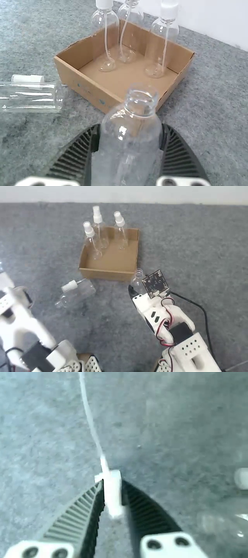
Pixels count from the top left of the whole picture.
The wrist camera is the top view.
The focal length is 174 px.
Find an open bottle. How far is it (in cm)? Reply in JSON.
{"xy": [130, 116], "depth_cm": 11.9}
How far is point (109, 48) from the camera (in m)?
0.29
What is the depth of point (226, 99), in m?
0.30
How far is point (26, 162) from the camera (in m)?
0.21
